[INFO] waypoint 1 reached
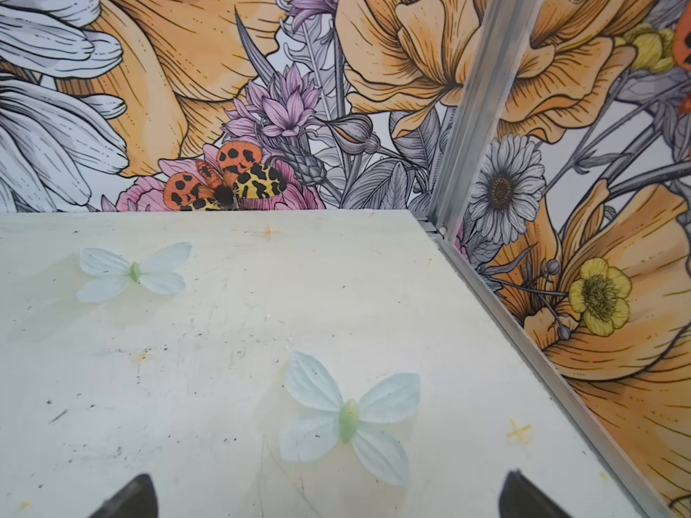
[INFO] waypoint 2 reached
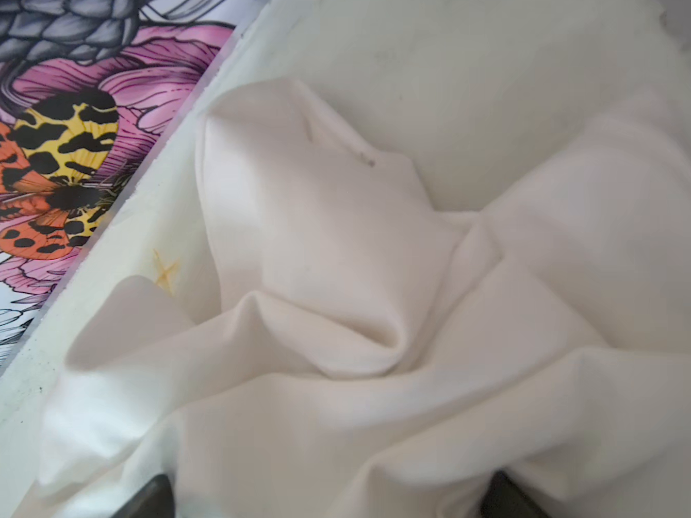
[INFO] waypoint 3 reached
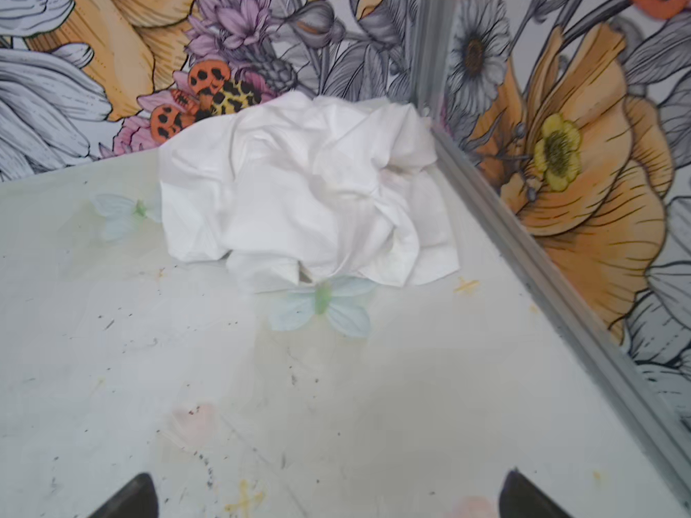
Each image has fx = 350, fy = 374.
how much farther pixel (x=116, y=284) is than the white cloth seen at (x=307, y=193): 5.9 cm
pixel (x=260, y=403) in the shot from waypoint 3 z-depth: 24.2 cm
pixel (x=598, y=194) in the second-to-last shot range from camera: 8.7 cm
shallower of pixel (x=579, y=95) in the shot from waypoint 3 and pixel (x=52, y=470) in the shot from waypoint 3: pixel (x=52, y=470) in the shot from waypoint 3
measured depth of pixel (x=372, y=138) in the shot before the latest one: 12.6 cm
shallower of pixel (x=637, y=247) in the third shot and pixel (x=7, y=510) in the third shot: pixel (x=7, y=510) in the third shot
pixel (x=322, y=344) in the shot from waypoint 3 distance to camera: 27.2 cm
